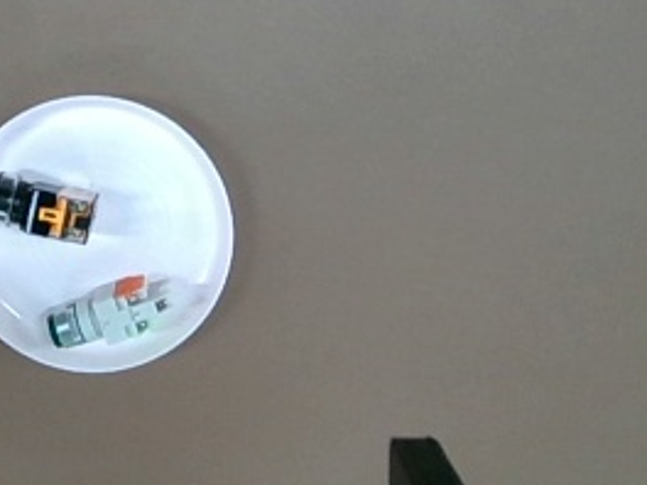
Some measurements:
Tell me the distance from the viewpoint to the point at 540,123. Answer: Approximately 65.2cm
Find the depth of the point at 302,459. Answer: Approximately 68.5cm
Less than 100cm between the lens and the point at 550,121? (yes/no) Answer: Yes
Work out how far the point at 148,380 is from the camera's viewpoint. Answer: Approximately 65.8cm
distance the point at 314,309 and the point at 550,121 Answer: Approximately 20.0cm
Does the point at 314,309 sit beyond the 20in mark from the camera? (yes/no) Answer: Yes
